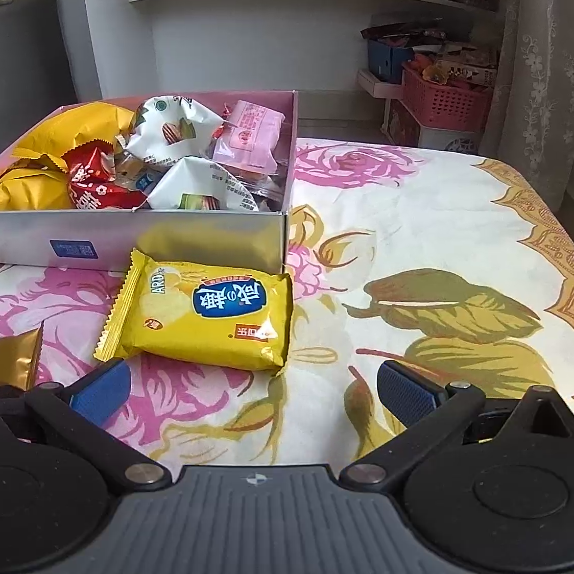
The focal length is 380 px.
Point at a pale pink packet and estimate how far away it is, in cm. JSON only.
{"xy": [246, 142], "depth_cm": 22.3}
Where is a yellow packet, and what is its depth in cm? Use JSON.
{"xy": [181, 310], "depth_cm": 16.9}
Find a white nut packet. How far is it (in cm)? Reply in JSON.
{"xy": [172, 128], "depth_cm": 22.8}
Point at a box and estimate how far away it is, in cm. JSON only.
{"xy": [67, 239], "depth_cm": 20.2}
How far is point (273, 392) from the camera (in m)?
0.163
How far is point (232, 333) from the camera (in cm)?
16.2
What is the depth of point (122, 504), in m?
0.048
